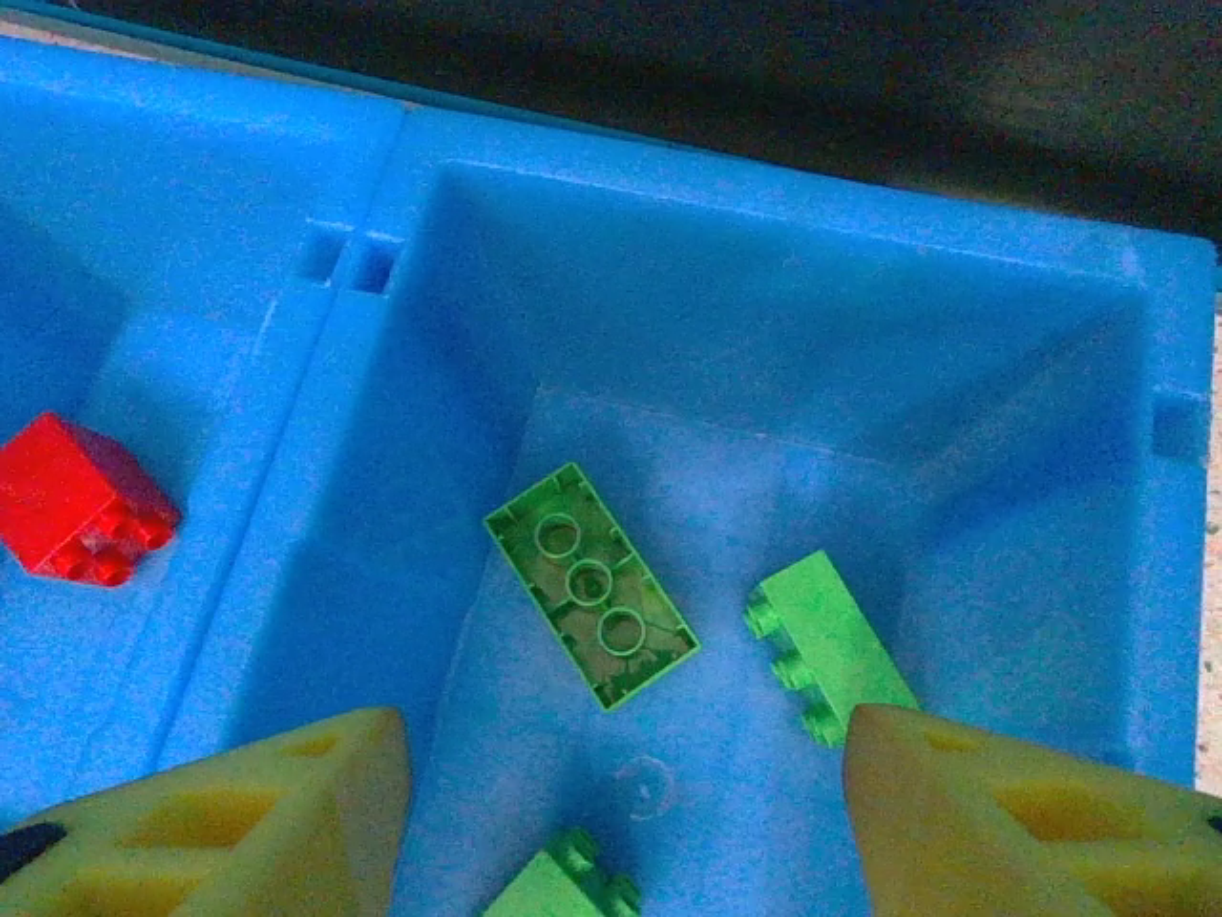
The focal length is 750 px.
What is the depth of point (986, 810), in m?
0.064
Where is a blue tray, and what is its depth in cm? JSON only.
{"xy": [350, 314], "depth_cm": 13.5}
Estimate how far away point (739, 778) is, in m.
0.210
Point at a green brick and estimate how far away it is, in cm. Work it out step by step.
Position in the image: (600, 600)
Edges: (527, 490), (653, 679)
Size in the image = sqrt((653 - 527)**2 + (679 - 490)**2) = 227 px
Actual size ~ 6.2 cm
Distance = focal length * actual size / size in the image = 750 * 6.2 / 227 = 20.5 cm
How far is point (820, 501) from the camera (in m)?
0.229
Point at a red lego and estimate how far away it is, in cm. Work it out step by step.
Position in the image: (83, 511)
Edges: (15, 438), (131, 575)
Size in the image = sqrt((131 - 15)**2 + (575 - 438)**2) = 180 px
Actual size ~ 5.1 cm
Distance = focal length * actual size / size in the image = 750 * 5.1 / 180 = 21.2 cm
